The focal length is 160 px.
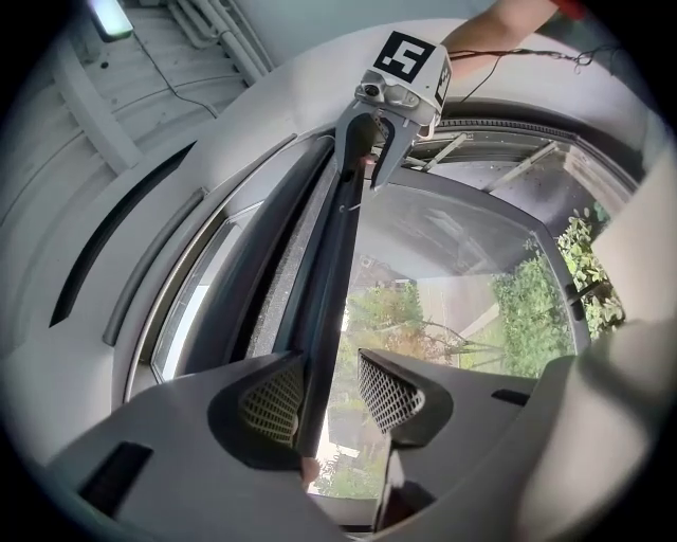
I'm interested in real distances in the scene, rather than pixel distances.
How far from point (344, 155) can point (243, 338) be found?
243 mm

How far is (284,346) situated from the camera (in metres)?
0.116

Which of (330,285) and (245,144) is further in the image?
(245,144)

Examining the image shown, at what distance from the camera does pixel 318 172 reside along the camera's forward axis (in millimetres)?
256

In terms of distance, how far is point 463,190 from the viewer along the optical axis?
0.370 metres

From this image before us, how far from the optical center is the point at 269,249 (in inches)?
6.24

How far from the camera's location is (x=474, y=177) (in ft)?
1.169

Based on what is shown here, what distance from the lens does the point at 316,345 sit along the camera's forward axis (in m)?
0.117

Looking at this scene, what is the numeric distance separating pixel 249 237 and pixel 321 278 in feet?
0.304

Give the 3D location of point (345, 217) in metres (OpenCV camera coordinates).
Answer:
(0.009, -0.056, 0.164)

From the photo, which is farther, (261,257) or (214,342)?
(261,257)

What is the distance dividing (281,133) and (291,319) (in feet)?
1.829

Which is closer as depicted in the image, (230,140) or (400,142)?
(400,142)

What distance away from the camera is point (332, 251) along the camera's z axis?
0.148 metres

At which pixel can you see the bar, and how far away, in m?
[332, 274], 0.139 m

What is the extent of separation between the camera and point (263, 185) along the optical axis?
1.780 ft

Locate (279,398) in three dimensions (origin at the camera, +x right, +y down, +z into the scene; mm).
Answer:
(-33, 75, 77)

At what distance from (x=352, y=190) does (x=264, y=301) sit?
165 millimetres
